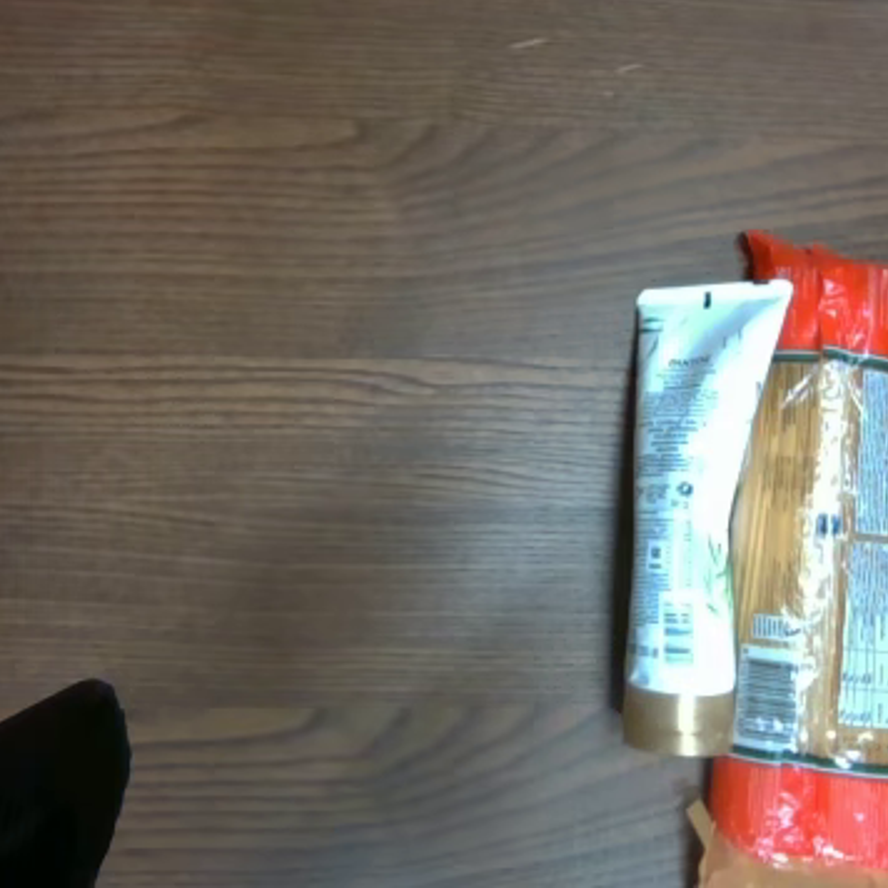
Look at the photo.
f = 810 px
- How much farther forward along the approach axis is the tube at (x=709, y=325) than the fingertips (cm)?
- 28.6 cm
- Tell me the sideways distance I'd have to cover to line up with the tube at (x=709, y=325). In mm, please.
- right 79 mm
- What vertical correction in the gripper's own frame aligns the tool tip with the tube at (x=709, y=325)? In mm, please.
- down 43 mm
